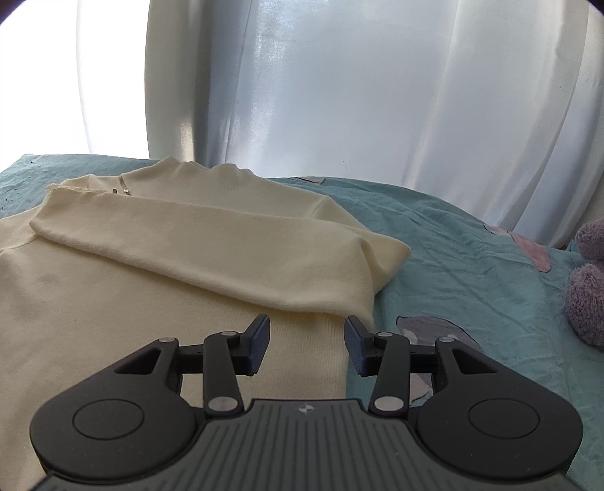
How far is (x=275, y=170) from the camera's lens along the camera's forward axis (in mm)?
499

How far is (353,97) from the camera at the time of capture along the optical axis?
0.399m

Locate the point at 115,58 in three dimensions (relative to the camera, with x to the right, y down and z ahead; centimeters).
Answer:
(-36.6, -37.7, 34.8)

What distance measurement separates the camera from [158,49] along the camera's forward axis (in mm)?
316

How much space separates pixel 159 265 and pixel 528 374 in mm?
334

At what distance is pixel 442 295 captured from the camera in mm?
253

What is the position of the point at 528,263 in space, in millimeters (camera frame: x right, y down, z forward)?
(285, 11, 277)

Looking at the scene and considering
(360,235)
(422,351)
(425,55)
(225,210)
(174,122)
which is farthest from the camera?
(174,122)

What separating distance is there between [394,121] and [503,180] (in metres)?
0.244

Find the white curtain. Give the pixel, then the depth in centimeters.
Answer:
[340, 113], 42.0 centimeters

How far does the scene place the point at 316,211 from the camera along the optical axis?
31.3 centimetres

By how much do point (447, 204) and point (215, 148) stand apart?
41.9 cm

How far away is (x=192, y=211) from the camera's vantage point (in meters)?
0.274

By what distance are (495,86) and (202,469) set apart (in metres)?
0.540

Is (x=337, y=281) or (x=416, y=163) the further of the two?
(x=416, y=163)

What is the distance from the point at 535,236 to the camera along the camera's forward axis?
50.3cm

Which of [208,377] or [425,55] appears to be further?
[425,55]

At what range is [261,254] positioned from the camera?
0.246m
